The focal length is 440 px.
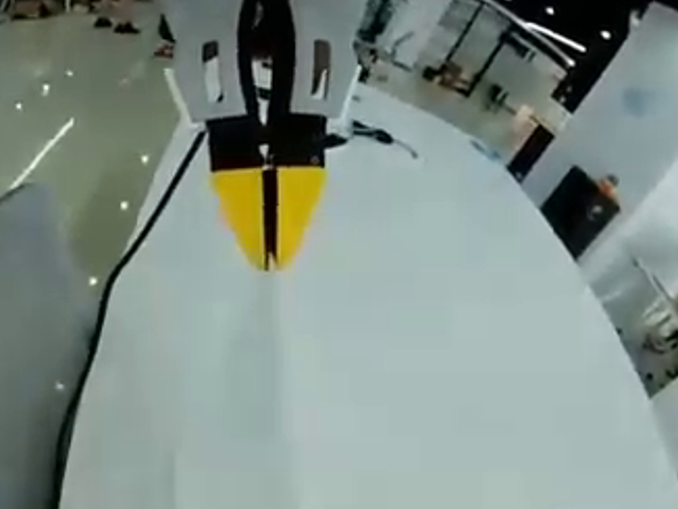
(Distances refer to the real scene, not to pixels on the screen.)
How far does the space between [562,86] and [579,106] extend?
1.048ft

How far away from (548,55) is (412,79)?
2.064 meters

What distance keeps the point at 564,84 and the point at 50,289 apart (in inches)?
148.89

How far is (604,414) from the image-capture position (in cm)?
71.0

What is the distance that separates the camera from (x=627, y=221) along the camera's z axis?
226.6 centimetres

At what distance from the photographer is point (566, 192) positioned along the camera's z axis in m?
2.572

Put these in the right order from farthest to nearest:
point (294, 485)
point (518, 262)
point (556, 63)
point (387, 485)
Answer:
1. point (556, 63)
2. point (518, 262)
3. point (387, 485)
4. point (294, 485)

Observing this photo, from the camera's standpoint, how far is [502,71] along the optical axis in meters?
6.002

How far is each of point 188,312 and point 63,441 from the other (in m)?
0.191

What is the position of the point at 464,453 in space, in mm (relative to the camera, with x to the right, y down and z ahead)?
(156, 228, 471)

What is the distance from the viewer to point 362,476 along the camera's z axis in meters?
0.387

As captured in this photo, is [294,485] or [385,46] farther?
[385,46]

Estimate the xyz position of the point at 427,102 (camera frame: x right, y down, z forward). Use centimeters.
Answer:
(116.8, -204.6, 550.9)

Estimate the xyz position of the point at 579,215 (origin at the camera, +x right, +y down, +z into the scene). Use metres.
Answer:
(1.470, -0.331, 2.444)

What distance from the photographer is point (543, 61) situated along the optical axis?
5.494 metres

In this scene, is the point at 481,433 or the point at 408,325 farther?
the point at 408,325

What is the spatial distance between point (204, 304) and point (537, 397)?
522 mm

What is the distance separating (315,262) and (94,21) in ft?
19.371

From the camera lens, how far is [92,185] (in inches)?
86.62

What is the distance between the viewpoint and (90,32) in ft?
13.923

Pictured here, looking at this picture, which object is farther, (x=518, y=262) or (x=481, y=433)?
(x=518, y=262)

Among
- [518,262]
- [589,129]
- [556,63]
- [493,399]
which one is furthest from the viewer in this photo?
[556,63]

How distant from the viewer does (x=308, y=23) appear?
156 mm
